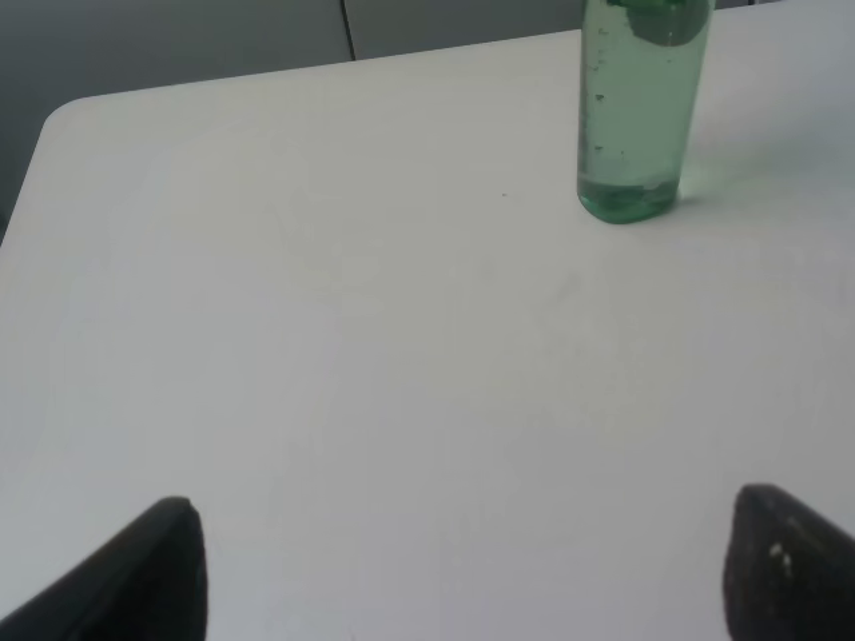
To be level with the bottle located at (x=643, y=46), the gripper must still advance 29.8 cm.
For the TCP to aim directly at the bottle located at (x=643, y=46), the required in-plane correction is 9.5 cm right and 4.7 cm up.
